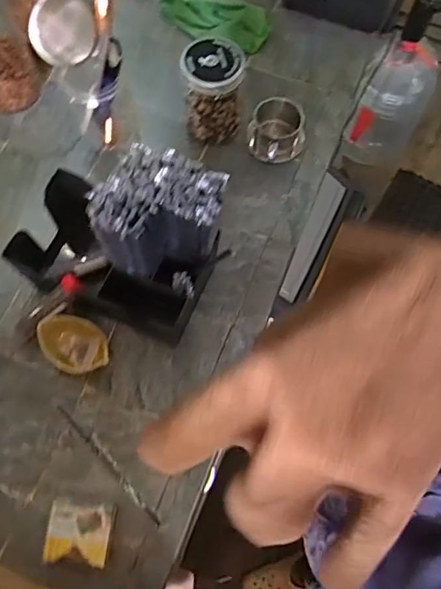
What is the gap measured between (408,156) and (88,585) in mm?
1974

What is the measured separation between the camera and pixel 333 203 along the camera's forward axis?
1.160 m

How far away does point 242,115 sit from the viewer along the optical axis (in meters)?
0.824

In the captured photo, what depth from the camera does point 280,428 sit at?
284mm

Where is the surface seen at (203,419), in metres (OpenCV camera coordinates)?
(-0.011, 0.081, 0.326)

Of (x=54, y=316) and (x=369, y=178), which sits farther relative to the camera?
(x=369, y=178)

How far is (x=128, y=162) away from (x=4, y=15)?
461 mm

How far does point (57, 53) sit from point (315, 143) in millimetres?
406

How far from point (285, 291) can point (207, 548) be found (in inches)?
37.33

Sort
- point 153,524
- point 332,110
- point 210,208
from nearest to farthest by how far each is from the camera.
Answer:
point 210,208 → point 153,524 → point 332,110

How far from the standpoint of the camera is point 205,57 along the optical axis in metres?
0.722

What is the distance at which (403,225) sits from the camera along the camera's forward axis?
199.6cm

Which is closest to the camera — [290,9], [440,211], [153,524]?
[153,524]

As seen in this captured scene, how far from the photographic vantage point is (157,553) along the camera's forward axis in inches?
23.93

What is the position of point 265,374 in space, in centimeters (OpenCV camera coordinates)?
(2.5, 4.4, 28.1)

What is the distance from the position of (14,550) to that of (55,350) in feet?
0.788

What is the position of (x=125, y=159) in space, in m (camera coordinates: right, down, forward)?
(-0.102, -0.145, 0.548)

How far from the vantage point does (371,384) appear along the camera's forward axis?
10.61 inches

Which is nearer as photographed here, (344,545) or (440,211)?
(344,545)

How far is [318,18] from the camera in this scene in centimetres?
95.7

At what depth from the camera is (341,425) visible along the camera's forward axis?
0.274 metres

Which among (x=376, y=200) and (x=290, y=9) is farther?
(x=376, y=200)

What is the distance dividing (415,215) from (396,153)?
27.4 cm
